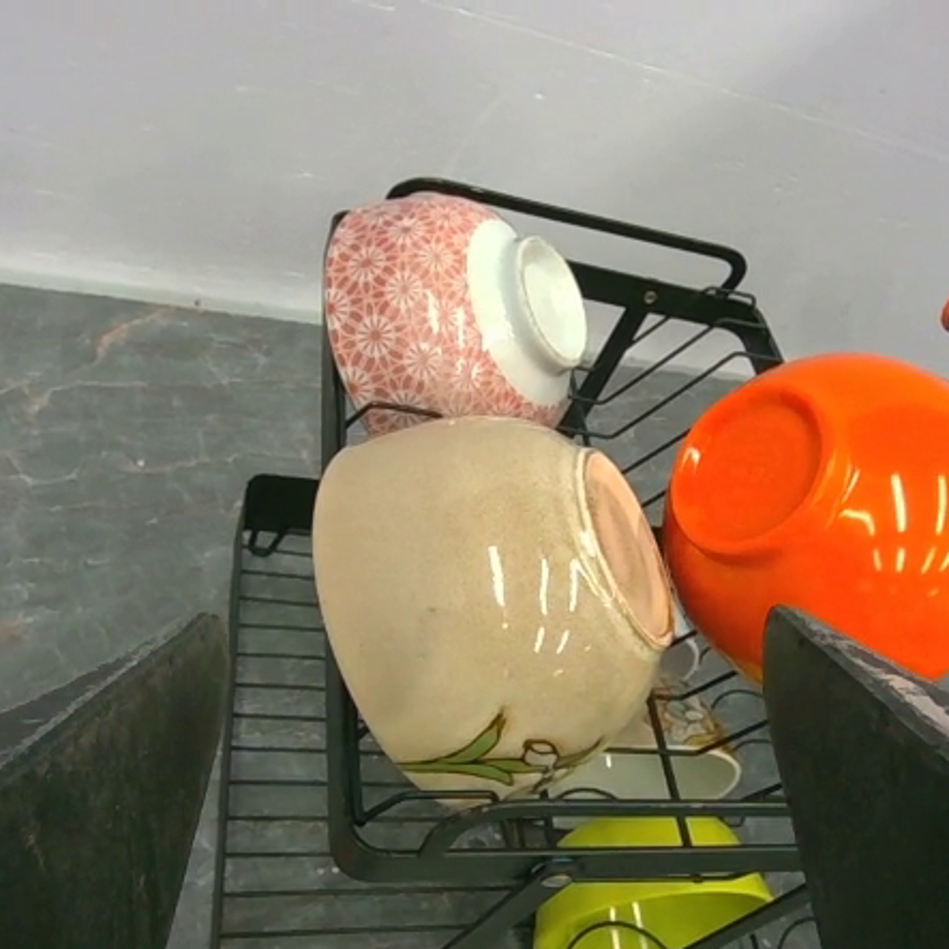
<question>How much lateral travel brings the tool tip in line with the orange bowl at column 851, row 465? Reply in plain English.</question>
<answer>From here, 0.096 m to the right.</answer>
<question>Say whether the arm needs to shift left or right to align with the lime green bowl at column 611, row 926. Reply in plain English.</question>
<answer>Should be right.</answer>
<question>How far are the gripper fingertips from the beige bowl at column 485, row 551? Reply in plain English.</question>
<answer>About 0.076 m straight-line.</answer>
<question>What direction, left or right, puts the gripper in line with the dish rack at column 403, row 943? Reply in plain English.</question>
<answer>Left!</answer>
